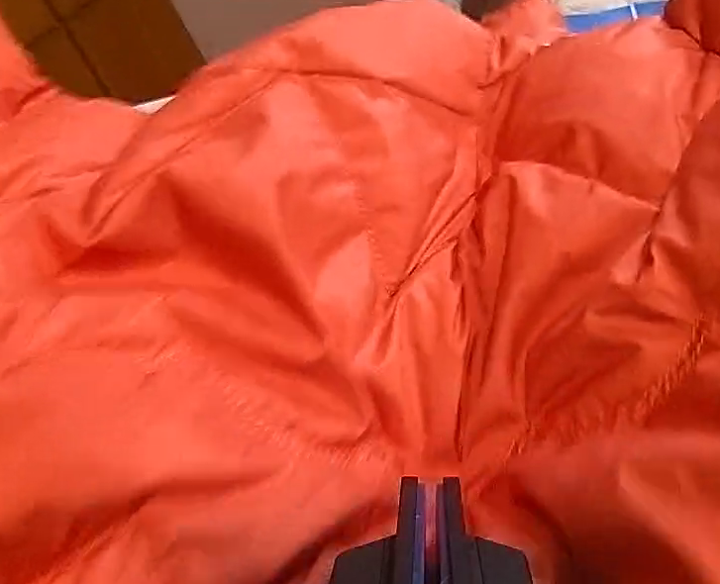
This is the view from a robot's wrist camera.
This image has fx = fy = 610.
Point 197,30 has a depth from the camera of 63.4 inches.
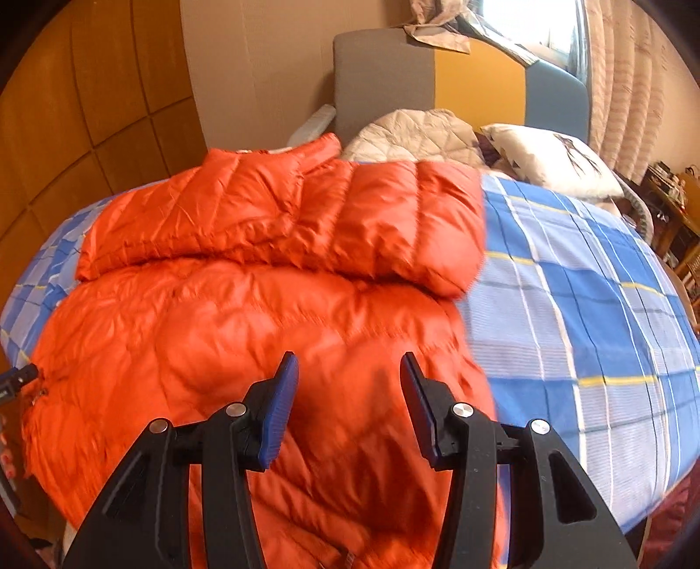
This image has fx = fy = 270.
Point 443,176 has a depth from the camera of 9.2 inches.
